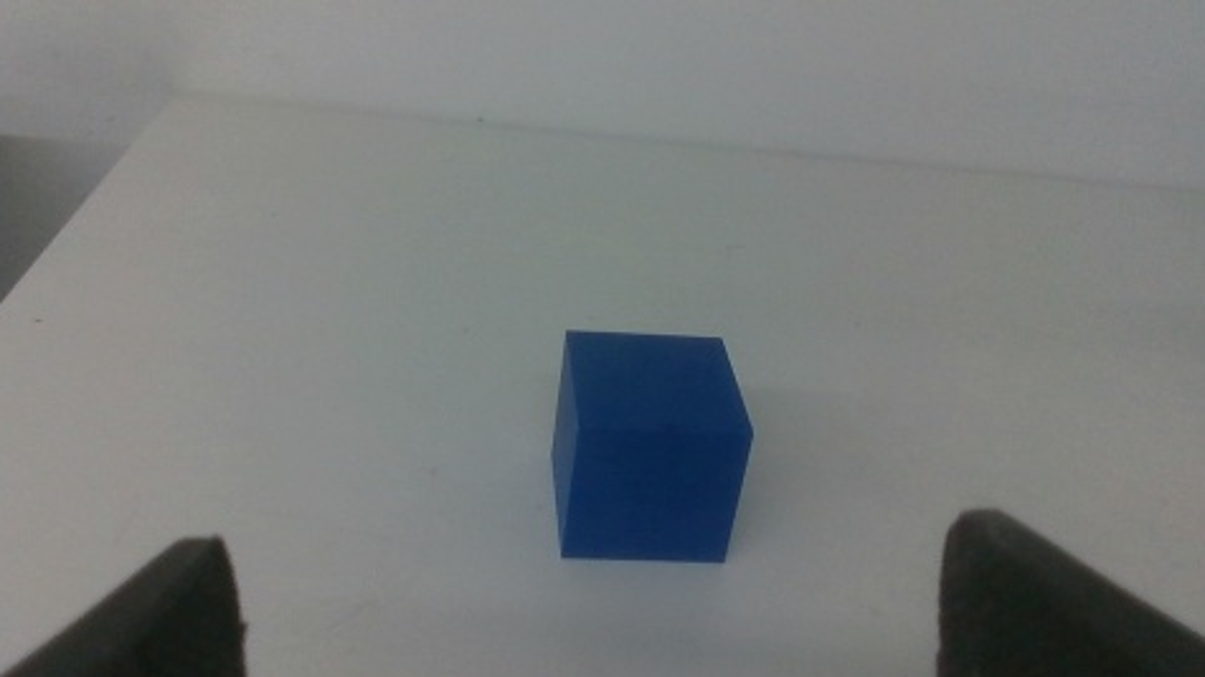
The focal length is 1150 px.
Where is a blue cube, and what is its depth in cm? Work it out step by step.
Pixel: (645, 447)
Edge pixels: (647, 559), (657, 336)
Span in the image = √((657 − 647)² + (559 − 336)²) = 223 px
Real span ≈ 6.7 cm
Distance = focal length × real span ÷ span in the image = 1150 × 6.7 ÷ 223 = 34.6 cm
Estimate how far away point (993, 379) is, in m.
0.455
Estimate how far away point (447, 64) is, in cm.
61.7
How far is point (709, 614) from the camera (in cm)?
33.2
